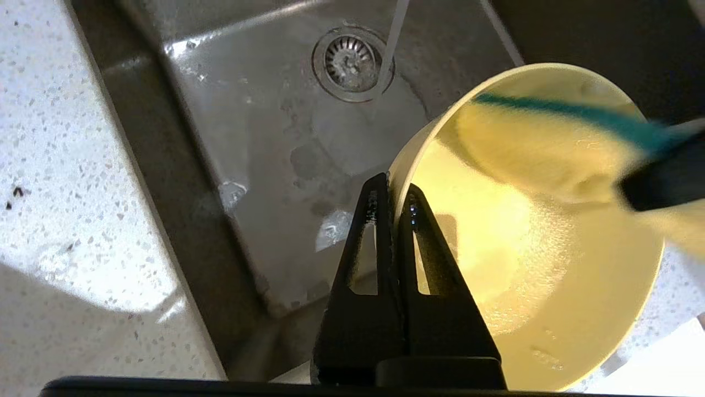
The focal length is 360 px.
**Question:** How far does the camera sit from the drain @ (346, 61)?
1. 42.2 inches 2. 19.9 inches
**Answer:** 2

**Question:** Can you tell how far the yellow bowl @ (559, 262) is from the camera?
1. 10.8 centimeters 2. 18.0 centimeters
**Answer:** 2

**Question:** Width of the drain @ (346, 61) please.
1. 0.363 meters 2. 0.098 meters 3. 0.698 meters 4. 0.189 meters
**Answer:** 2

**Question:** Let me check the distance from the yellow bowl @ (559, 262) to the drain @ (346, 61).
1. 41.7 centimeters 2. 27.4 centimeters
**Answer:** 1

